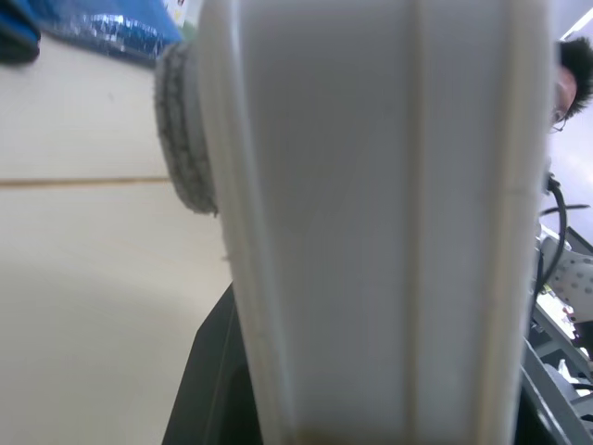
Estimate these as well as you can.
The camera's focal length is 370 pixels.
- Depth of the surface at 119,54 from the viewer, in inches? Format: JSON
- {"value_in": 14.4}
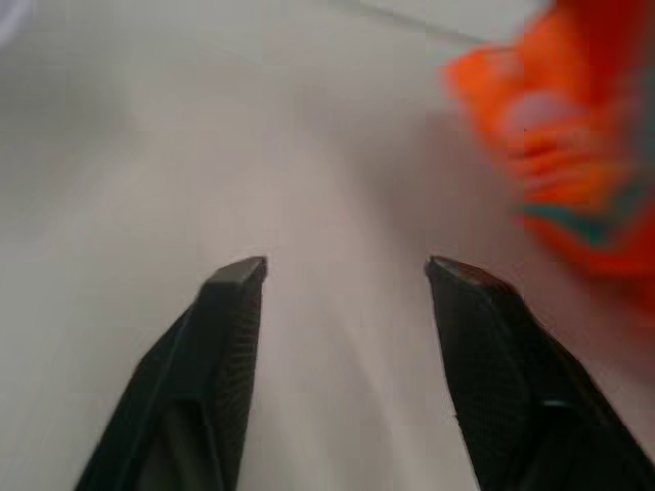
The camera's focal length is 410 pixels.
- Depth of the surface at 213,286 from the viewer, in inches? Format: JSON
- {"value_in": 2.9}
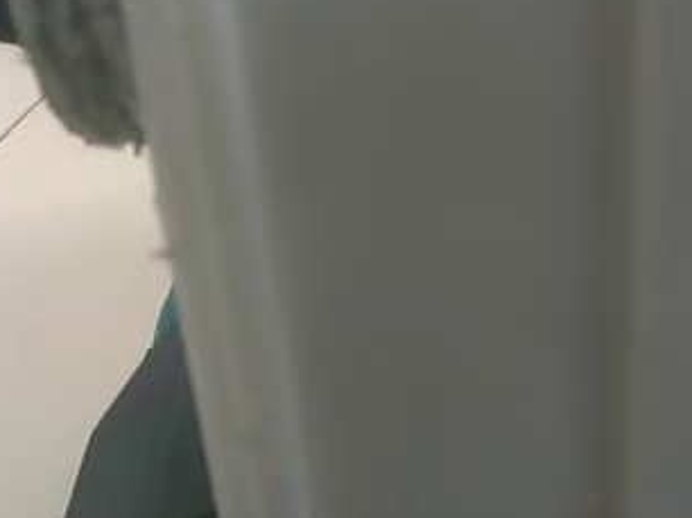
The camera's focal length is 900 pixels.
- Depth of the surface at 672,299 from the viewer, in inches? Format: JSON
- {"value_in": 2.3}
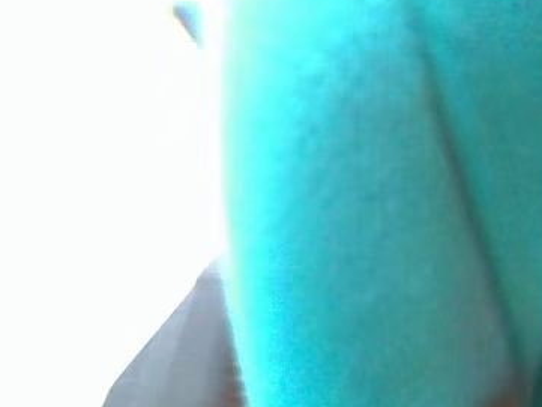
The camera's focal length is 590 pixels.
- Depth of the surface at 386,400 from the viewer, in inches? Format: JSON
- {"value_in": 2.2}
